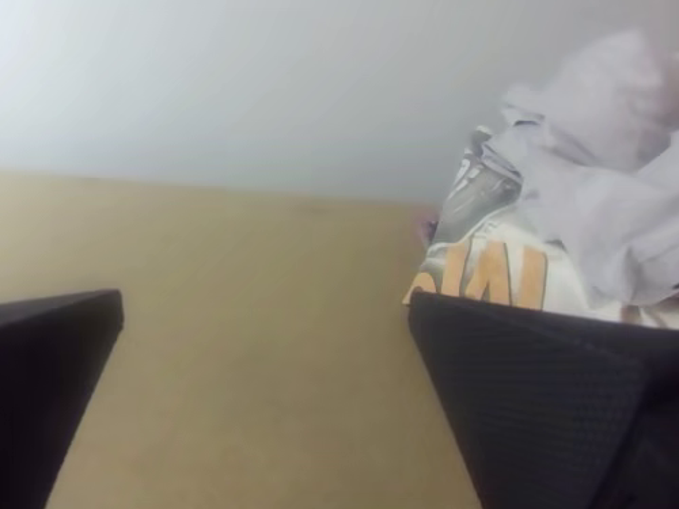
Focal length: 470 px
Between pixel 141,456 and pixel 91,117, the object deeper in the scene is pixel 91,117.
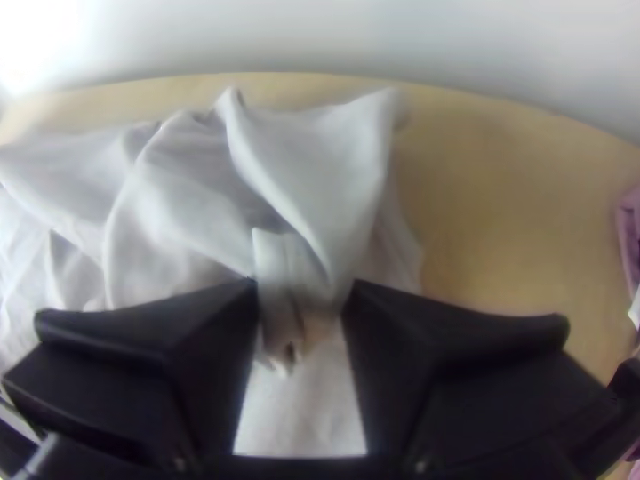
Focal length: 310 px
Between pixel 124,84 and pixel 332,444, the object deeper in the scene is pixel 124,84.
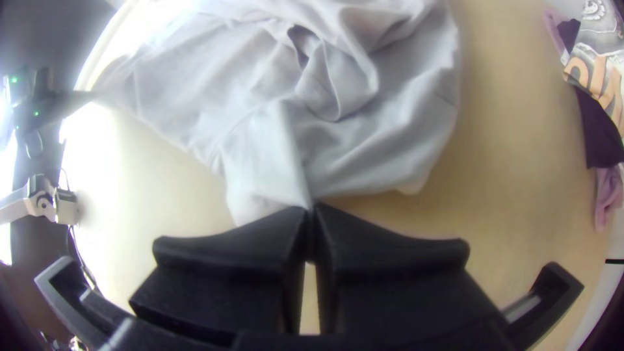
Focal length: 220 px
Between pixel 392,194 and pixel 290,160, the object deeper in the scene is pixel 392,194.
